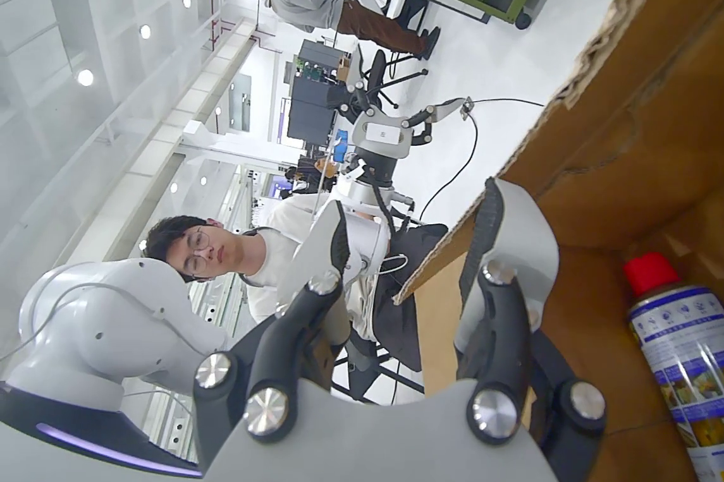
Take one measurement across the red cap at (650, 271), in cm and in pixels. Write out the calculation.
Real span ≈ 3.3 cm
Opposite edges: (628, 281), (670, 264)
Apparent span = sqrt((670 - 628)^2 + (281 - 264)^2) = 45 px
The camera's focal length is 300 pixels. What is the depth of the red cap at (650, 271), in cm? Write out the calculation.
Distance = focal length * real span / apparent span = 300 * 3.3 / 45 = 22.0 cm
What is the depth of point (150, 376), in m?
0.297
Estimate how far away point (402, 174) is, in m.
2.790
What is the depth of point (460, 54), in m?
2.094
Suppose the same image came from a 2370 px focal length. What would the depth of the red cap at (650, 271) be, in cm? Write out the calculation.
Distance = focal length * real span / apparent span = 2370 * 3.3 / 45 = 173.8 cm
